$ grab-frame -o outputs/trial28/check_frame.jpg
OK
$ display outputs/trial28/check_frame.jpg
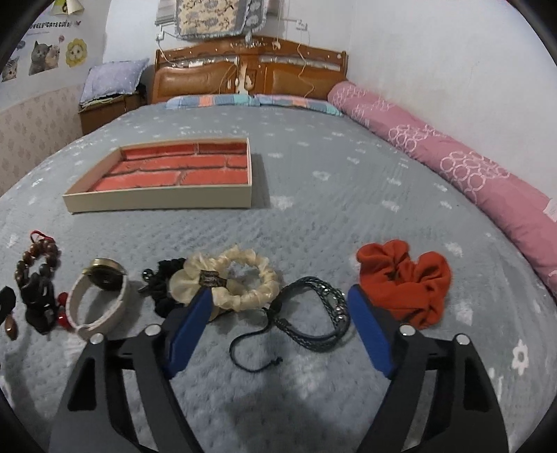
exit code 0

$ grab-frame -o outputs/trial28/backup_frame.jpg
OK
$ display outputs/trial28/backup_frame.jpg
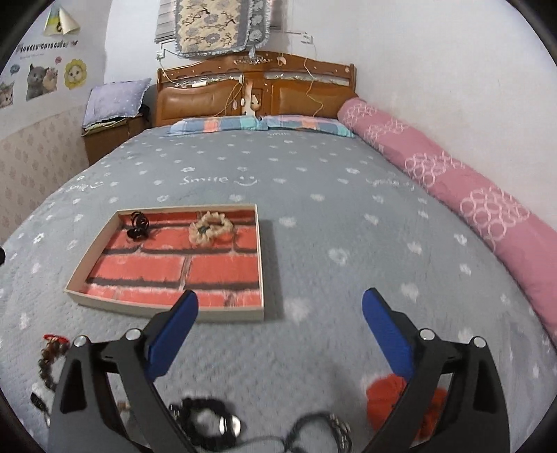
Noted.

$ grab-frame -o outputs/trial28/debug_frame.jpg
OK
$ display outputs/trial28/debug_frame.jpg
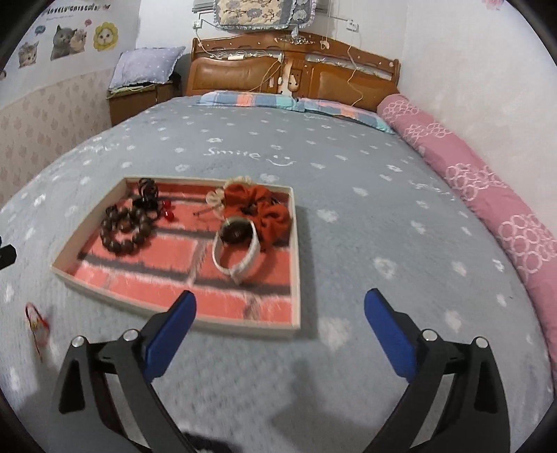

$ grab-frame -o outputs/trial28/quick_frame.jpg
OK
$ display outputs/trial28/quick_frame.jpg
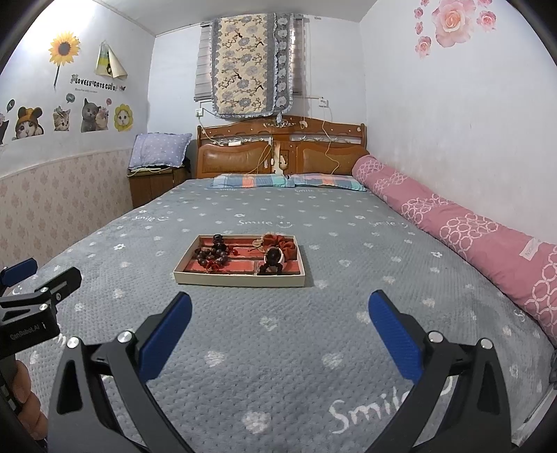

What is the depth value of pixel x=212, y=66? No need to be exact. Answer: Somewhere near 68 in.
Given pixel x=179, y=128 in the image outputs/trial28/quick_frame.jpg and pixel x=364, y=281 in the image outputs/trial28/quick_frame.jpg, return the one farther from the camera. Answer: Looks like pixel x=179, y=128 in the image outputs/trial28/quick_frame.jpg.
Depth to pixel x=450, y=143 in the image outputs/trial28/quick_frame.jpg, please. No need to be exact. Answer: Estimated at 33 in.
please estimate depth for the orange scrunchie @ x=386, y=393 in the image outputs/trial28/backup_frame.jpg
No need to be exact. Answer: I'd say 6 in.
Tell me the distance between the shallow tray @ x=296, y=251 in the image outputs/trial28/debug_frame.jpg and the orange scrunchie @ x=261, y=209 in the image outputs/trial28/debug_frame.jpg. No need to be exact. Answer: They're about 3 in apart.
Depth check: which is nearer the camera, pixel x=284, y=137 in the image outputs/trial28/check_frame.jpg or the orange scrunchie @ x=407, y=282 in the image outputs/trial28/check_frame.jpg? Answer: The orange scrunchie @ x=407, y=282 in the image outputs/trial28/check_frame.jpg is nearer.
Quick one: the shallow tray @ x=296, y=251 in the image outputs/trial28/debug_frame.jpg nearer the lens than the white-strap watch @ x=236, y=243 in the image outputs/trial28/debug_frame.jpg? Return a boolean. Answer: True
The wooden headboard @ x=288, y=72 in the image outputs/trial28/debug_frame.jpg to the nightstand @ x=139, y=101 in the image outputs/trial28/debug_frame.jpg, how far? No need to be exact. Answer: They're about 49 in apart.
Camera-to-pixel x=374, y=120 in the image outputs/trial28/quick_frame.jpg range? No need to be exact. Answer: Roughly 71 in from the viewpoint.
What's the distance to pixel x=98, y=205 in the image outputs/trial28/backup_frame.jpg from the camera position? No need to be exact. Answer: Roughly 18 in.
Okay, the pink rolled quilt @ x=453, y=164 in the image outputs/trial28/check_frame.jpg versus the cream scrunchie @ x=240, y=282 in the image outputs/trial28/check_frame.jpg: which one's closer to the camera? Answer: The cream scrunchie, I think.
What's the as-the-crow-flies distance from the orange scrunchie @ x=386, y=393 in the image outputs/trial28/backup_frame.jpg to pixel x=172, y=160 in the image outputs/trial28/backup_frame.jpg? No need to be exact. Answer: ~37 in
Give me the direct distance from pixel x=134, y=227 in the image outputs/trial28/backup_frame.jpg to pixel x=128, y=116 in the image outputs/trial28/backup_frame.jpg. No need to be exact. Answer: ~63 in
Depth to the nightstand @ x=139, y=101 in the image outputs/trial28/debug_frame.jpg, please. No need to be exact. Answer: Roughly 49 in.
